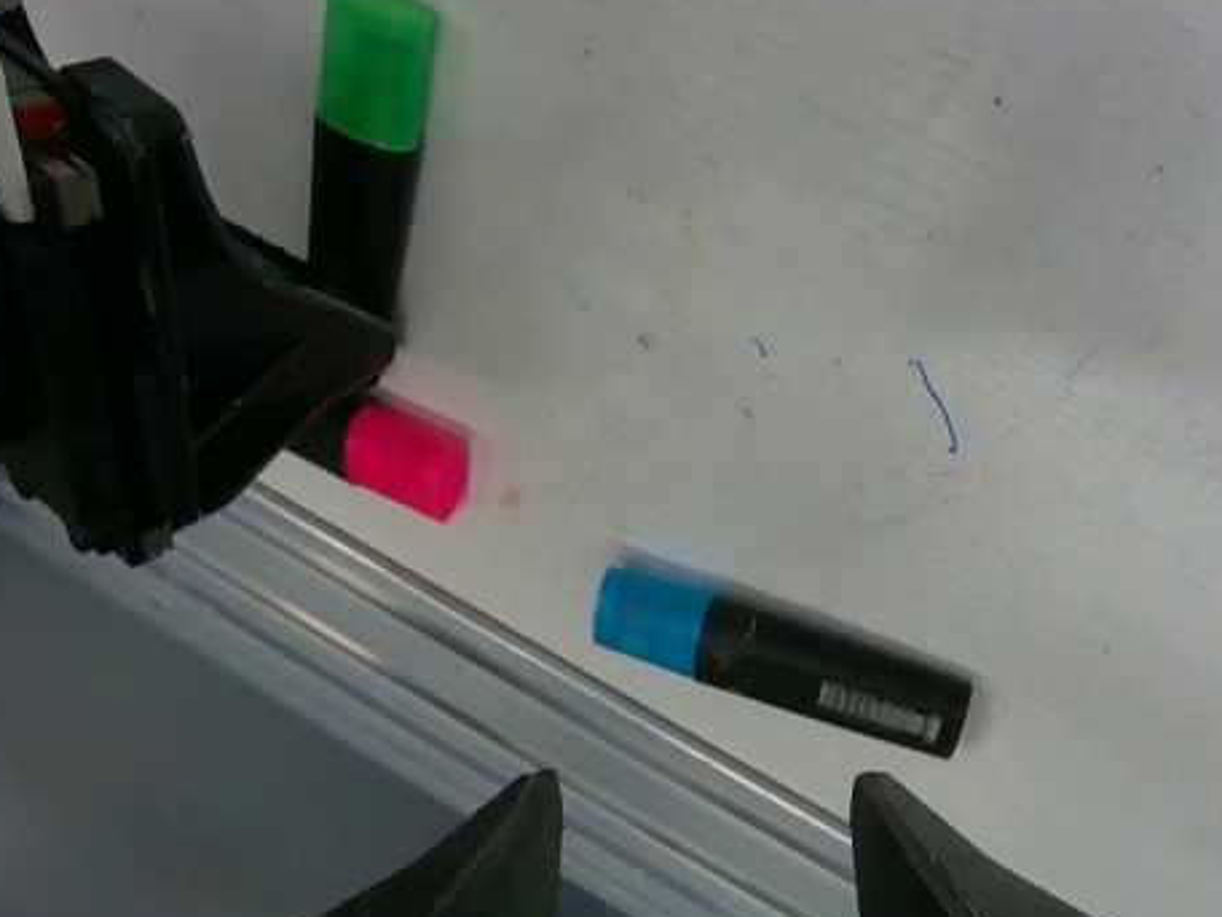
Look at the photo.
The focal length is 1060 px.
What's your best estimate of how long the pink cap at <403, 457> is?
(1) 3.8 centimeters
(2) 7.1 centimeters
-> (1)
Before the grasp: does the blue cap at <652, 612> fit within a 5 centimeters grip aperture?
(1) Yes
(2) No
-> (1)
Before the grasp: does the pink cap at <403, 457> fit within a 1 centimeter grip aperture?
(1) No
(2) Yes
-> (1)
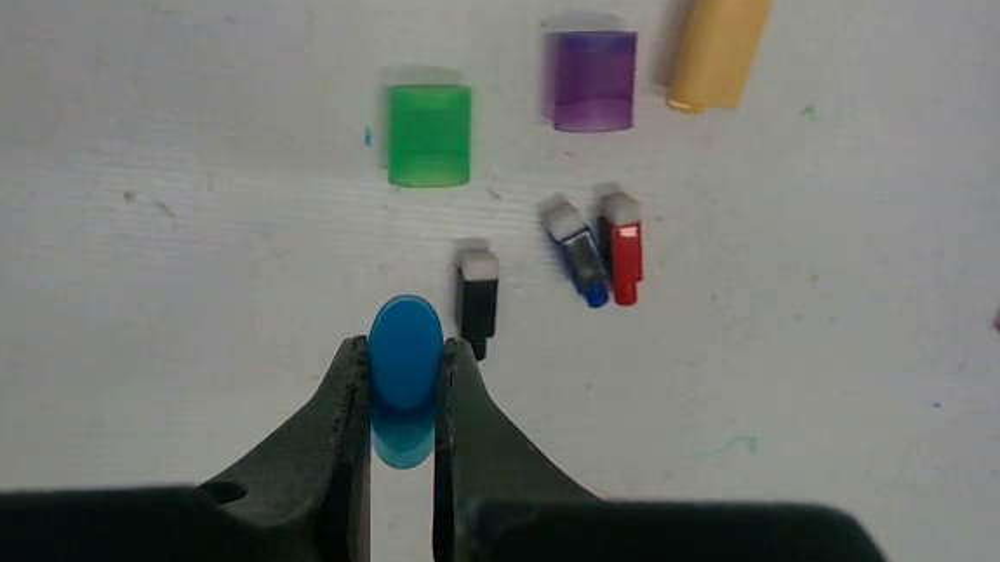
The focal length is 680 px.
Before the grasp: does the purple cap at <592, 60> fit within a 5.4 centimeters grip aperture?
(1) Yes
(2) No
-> (1)
